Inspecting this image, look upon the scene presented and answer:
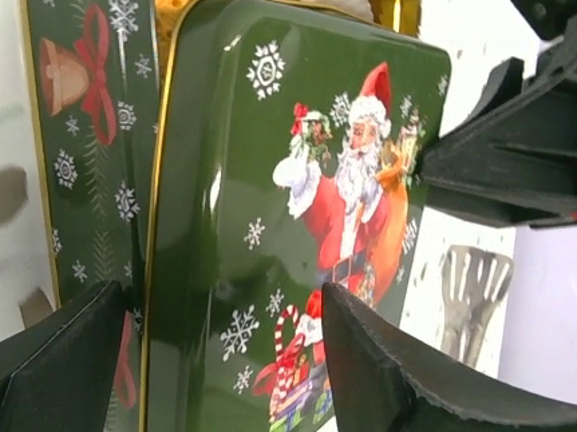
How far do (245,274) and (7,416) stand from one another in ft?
0.238

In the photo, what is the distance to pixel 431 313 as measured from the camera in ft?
1.793

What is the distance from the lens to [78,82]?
5.44 inches

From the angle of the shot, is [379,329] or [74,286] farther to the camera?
[74,286]

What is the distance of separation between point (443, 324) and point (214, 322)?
1.664 feet

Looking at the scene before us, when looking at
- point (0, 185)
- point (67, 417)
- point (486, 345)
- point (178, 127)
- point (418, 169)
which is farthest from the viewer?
point (486, 345)

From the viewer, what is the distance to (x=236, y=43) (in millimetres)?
124

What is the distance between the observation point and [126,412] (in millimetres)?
155

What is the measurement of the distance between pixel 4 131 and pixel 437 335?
0.516 meters

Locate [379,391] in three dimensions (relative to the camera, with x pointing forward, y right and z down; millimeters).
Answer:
(90, 15, 30)

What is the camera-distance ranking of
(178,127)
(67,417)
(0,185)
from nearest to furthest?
(67,417), (178,127), (0,185)

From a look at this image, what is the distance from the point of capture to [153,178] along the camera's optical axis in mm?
130

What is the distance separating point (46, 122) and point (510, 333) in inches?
34.18

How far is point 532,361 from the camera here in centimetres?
86.2

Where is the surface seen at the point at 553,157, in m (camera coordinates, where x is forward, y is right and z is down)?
(0.242, 0.119, -0.027)

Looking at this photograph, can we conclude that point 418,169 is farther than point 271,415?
Yes

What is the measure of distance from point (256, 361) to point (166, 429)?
31mm

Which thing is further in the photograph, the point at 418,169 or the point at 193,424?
the point at 418,169

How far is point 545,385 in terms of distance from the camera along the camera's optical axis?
85.9 centimetres

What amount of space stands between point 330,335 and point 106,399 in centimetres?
5.8

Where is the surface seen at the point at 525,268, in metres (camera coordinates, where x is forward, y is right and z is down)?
(0.837, 0.366, 0.081)

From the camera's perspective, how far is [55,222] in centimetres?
15.9

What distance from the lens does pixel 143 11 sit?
0.121 m
